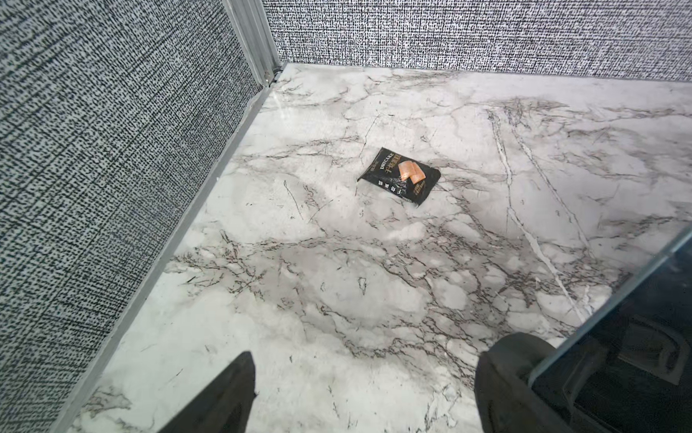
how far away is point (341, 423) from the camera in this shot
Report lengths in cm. Maybe 19.1 centimeters.
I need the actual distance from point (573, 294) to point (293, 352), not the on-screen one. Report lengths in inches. About 9.7 inches apart.
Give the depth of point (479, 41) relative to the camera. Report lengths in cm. Depth: 38.2 centimeters.
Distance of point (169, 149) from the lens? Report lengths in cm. Looks like 34.5 centimeters.
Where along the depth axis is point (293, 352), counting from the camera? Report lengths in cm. About 22.0 centimeters.
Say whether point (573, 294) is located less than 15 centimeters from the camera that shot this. no
